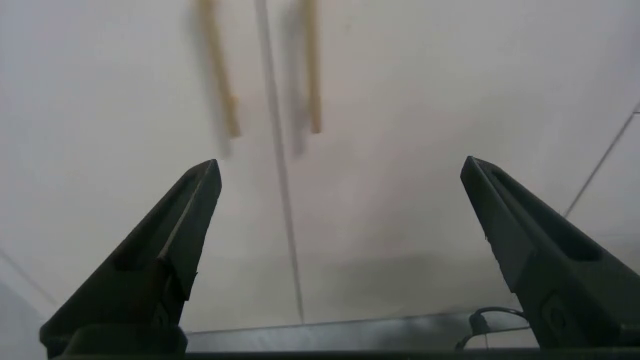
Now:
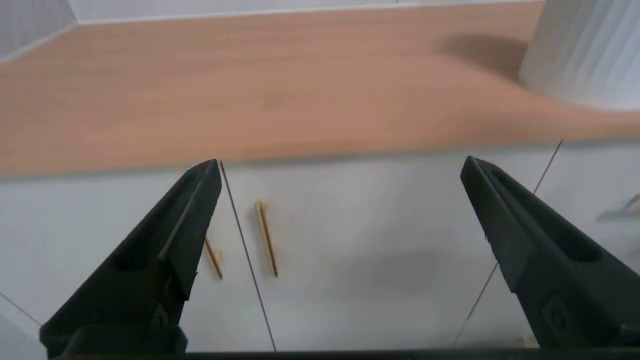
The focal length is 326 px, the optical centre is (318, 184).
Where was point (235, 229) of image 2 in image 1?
[262, 23]
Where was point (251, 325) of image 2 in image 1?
[269, 247]
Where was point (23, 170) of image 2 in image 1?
out of view
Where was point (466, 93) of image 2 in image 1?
out of view
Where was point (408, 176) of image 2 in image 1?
out of view
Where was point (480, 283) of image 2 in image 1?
[585, 180]
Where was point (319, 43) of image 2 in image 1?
out of view
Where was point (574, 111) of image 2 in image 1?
out of view
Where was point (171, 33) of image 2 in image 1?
out of view
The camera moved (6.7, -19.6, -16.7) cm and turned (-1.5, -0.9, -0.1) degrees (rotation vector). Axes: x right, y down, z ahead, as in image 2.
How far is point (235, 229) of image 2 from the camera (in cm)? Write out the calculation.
Match in image 1: (262, 23)
Lens distortion: small
Without the rotation = (262, 23) rotated by (1.5, 0.9, 0.1) degrees = (267, 13)
Shift in y = 13 - 229 = -216 px
Pixels from centre = 13 - 184 = -171 px
Depth = (focal length · move down - pixels from centre · move ahead) / shift = (326 · (-19.6) - (-171) · (-16.7)) / (-216) = (-6389.6 - 2855.7) / (-216) = -9245.3 / (-216) = 42.8 cm
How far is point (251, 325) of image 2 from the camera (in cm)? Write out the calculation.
Match in image 1: (269, 247)
Lens distortion: small
Without the rotation = (269, 247) rotated by (1.5, 0.9, 0.1) degrees = (274, 238)
Shift in y = 238 - 325 = -87 px
Pixels from centre = 238 - 184 = 54 px
Depth = (focal length · move down - pixels from centre · move ahead) / shift = (326 · (-19.6) - 54 · (-16.7)) / (-87) = (-6389.6 - (-901.8)) / (-87) = -5487.8 / (-87) = 63.1 cm
